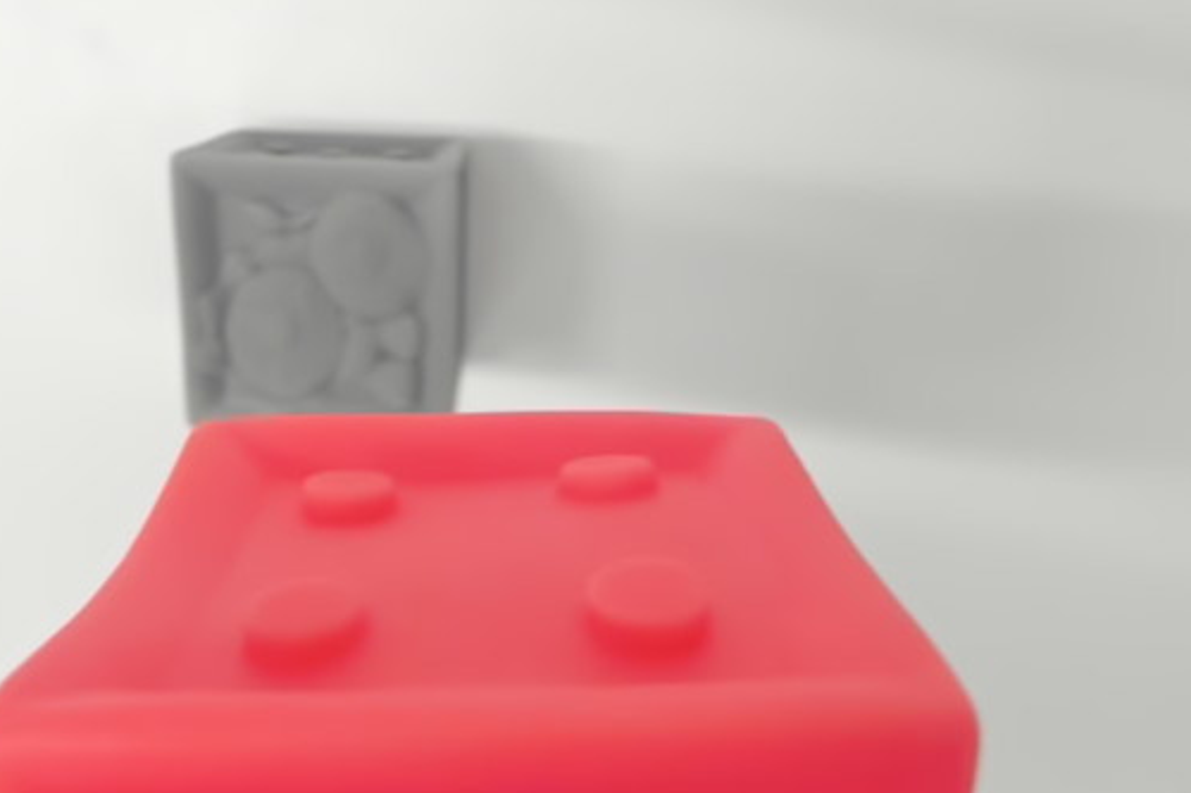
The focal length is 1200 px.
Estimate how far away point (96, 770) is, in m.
0.067
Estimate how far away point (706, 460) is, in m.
0.102
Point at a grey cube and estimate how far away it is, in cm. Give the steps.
Location: (320, 241)
Opposite edges: (179, 277), (460, 265)
Size in the image = √((460 - 179)² + (277 - 265)²) = 281 px
Physical size ≈ 5.5 cm
Distance = focal length · physical size / size in the image = 1200 · 5.5 / 281 = 23.5 cm
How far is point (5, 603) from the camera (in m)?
0.313
